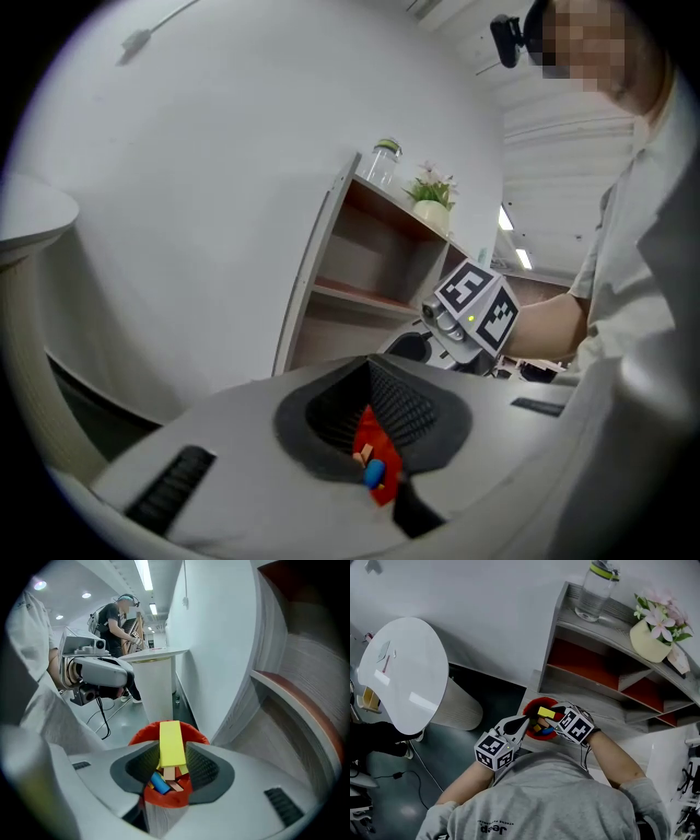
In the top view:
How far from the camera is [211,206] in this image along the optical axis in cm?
27.6

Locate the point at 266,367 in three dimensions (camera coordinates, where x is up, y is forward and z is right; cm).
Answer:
(-24.6, 38.7, -24.1)

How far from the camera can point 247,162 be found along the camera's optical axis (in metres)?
0.29

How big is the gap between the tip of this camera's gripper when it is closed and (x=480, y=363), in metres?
0.13

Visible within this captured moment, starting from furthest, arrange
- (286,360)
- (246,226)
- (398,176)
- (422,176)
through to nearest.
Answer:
(398,176), (422,176), (246,226), (286,360)

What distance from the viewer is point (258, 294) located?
35.5 cm

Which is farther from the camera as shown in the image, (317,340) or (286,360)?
(317,340)

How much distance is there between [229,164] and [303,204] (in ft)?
0.65

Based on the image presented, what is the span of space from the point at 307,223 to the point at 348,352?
1.303 ft

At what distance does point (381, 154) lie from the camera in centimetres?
33.7

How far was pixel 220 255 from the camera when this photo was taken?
304 mm

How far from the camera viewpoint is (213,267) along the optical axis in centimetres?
30.0

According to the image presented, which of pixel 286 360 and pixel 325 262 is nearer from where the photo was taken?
pixel 286 360

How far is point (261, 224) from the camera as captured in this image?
13.15 inches

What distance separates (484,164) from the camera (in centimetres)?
65.9

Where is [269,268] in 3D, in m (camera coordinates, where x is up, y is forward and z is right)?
(0.020, 0.357, -0.200)

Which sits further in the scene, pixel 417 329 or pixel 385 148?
pixel 385 148

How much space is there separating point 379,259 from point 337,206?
0.23 m

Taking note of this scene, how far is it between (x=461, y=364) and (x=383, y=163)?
1.351 feet

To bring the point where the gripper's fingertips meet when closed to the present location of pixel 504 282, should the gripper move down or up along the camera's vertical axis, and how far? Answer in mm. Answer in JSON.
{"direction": "up", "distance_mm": 49}

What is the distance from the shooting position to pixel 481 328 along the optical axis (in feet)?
0.41

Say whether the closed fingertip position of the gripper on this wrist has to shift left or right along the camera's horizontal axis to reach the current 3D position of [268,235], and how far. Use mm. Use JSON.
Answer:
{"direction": "left", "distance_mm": 206}

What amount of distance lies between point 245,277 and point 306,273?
0.17 metres

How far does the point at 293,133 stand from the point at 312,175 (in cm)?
12.4

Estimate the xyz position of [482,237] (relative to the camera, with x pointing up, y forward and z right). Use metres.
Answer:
(0.202, 0.714, 0.653)

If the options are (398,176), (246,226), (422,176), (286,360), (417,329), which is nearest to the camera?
(417,329)

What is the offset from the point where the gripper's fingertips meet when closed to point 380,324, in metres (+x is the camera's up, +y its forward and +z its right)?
(-0.100, 0.413, 0.072)
